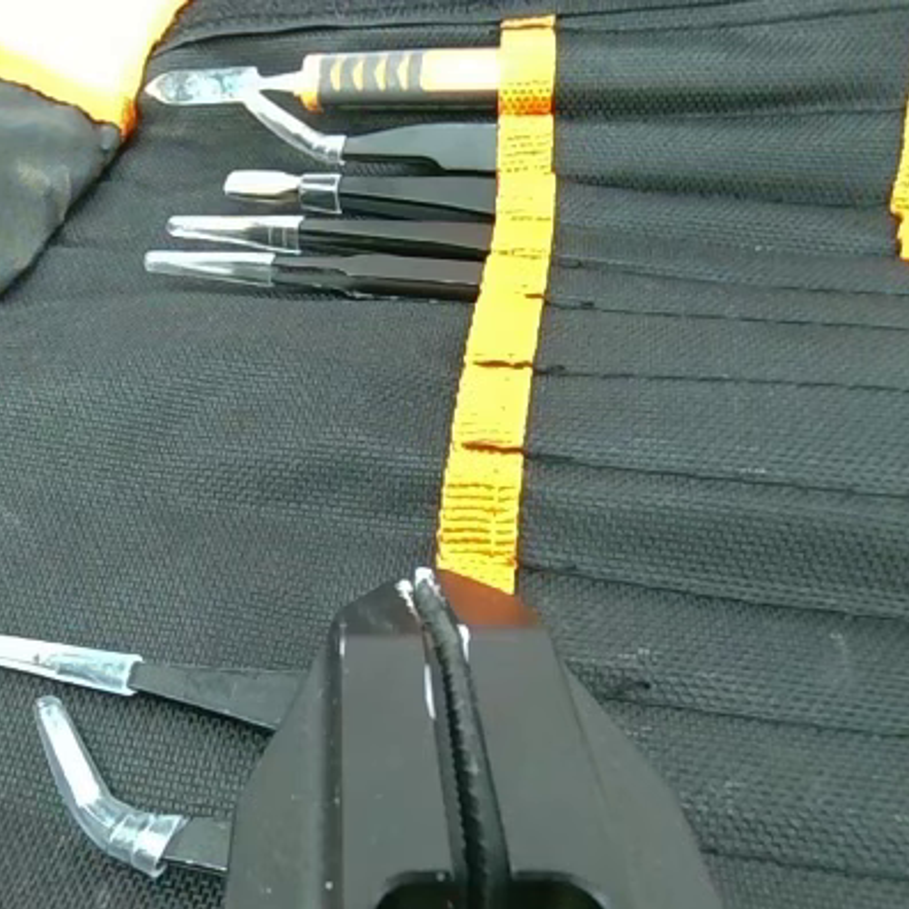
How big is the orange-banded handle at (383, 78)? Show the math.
Physical span ≈ 3.6 cm
Opposite edges: (305, 81), (496, 74)
Apparent span = √((496 - 305)² + (81 - 74)²) = 191 px
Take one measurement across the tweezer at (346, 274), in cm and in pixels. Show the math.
Physical span ≈ 5.8 cm
Opposite edges: (147, 270), (478, 278)
Apparent span = √((478 - 147)² + (278 - 270)²) = 331 px
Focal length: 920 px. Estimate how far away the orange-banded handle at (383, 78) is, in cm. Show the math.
Distance = focal length · physical span / apparent span = 920 · 3.6 / 191 = 17.3 cm
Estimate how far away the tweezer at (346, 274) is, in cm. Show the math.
Distance = focal length · physical span / apparent span = 920 · 5.8 / 331 = 16.1 cm
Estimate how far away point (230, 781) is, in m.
0.098
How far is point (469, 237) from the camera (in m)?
0.157
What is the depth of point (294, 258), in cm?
15.7
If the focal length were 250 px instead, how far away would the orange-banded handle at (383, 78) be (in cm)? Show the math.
Distance = focal length · physical span / apparent span = 250 · 3.6 / 191 = 4.7 cm
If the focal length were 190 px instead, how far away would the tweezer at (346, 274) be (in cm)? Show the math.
Distance = focal length · physical span / apparent span = 190 · 5.8 / 331 = 3.3 cm
